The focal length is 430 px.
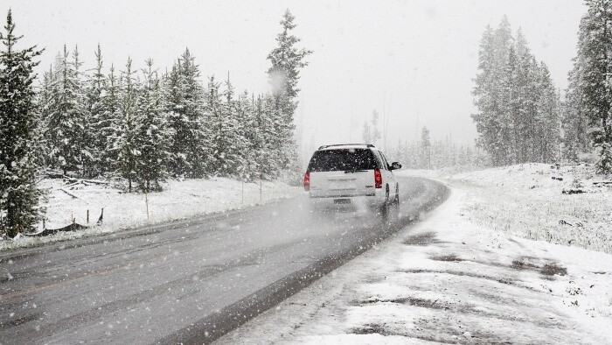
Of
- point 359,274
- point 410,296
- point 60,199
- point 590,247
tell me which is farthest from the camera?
point 60,199

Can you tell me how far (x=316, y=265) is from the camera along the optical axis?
6.86 metres

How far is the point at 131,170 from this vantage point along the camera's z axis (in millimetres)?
25438

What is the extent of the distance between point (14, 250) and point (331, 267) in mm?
7106

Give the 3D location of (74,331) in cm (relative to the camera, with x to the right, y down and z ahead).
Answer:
(-221, 152, 415)

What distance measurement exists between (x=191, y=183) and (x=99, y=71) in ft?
44.7

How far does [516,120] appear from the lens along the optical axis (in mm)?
49594

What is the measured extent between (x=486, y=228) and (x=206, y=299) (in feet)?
26.2

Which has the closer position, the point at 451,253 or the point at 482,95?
the point at 451,253

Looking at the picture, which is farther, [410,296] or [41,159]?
[41,159]

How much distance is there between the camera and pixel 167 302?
5047 mm

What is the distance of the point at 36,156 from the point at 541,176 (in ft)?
102

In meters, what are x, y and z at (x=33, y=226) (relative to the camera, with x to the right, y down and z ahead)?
(-10.02, 1.98, 15.96)

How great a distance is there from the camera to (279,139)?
4247cm

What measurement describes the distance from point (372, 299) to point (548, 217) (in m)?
12.9

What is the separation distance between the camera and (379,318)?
169 inches

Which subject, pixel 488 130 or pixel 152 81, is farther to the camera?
pixel 488 130

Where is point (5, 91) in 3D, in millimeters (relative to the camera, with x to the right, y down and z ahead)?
(-10800, -2908, 15602)

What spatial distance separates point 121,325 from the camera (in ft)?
14.1

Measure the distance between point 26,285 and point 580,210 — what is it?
62.7 feet

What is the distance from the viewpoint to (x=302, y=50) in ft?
141

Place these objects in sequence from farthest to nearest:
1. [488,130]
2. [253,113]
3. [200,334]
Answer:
[488,130] > [253,113] > [200,334]

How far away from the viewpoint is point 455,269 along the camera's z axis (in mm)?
6426
